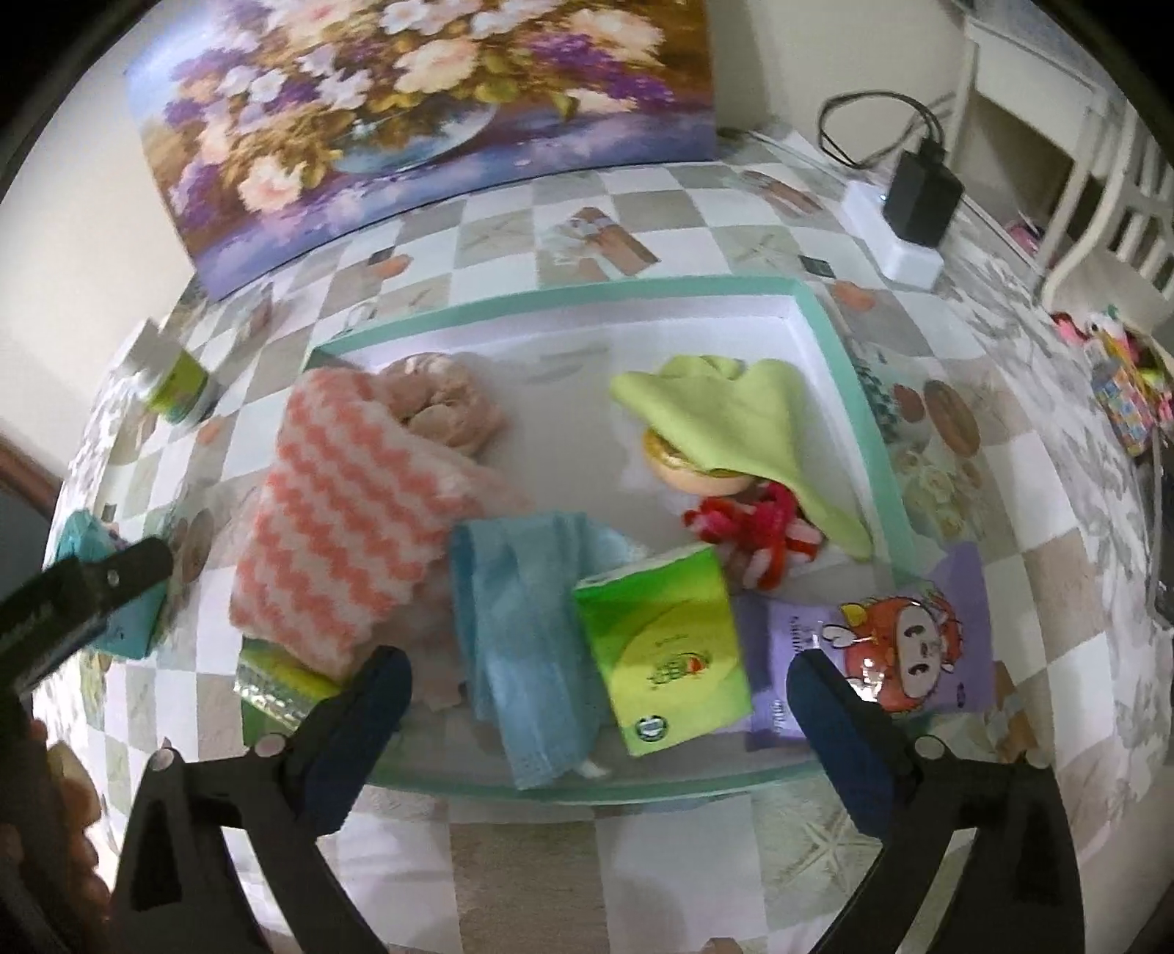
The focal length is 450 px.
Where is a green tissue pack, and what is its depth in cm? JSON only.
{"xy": [664, 649], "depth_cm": 13.6}
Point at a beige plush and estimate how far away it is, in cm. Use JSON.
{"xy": [447, 400], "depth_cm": 20.8}
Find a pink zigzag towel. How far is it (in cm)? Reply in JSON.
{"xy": [352, 529], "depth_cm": 15.0}
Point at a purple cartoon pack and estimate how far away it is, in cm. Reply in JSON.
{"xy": [902, 646], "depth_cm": 12.2}
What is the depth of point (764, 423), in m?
0.164
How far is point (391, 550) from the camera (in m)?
0.149
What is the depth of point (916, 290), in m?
0.242
